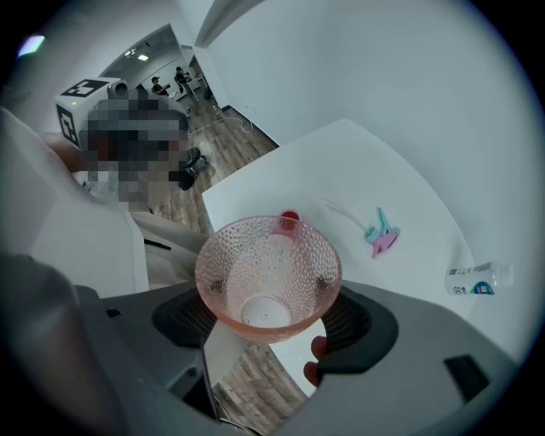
The depth at the pink cup at <268, 282> is 3.9 inches.
The estimated distance from pixel <221, 266> to the pink cup at <268, 282> is 1.6 inches.
In the depth comparison of pixel <333, 139> and pixel <272, 310>, the closer one is pixel <272, 310>.
Measured from the camera, pixel <341, 146> sits behind pixel <221, 266> by 10.1 inches.
The range from the camera to pixel <252, 235> is 3.7 inches.
